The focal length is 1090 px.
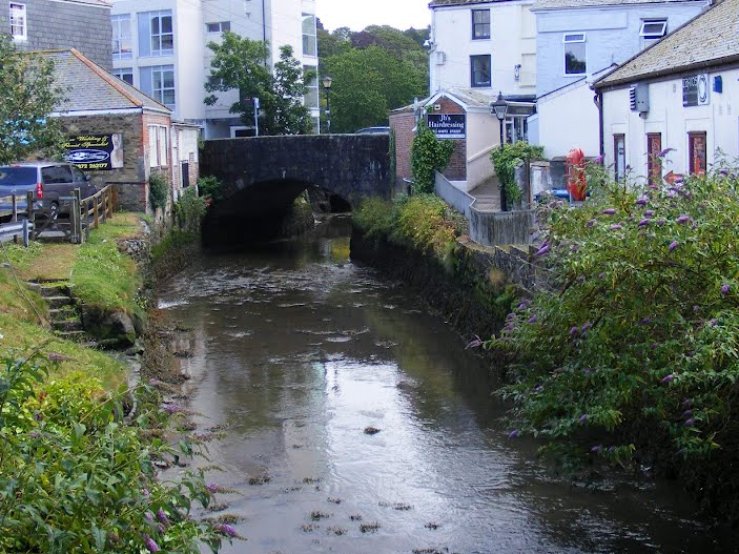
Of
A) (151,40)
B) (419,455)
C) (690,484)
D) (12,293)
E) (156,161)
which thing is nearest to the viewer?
(690,484)

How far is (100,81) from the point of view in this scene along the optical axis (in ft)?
111

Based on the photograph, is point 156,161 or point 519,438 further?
point 156,161

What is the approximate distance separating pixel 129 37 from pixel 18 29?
16.9 metres

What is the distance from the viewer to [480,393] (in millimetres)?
18433

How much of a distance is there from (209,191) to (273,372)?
874 inches

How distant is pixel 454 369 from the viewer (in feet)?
66.9

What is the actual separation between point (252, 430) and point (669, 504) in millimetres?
6221

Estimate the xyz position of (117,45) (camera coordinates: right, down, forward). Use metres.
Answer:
(-12.76, -11.71, 54.37)

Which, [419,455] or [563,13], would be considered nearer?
[419,455]

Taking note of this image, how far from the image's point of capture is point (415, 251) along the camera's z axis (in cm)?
3035

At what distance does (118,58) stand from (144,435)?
47477 millimetres

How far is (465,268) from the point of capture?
963 inches

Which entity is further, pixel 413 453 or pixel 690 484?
pixel 413 453

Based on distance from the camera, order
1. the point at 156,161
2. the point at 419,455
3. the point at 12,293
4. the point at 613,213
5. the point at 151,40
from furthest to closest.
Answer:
the point at 151,40 > the point at 156,161 > the point at 12,293 > the point at 419,455 > the point at 613,213

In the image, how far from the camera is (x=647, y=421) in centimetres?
1047

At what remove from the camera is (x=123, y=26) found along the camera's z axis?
5410 centimetres

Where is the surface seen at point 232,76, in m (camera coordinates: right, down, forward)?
(-6.46, -9.50, 51.15)

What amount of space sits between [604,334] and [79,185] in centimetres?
2375

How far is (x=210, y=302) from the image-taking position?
2835 centimetres

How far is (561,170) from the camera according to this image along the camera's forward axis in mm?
29107

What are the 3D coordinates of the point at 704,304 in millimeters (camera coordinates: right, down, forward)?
(2670, 217, 8870)

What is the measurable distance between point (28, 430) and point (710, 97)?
14.7 m
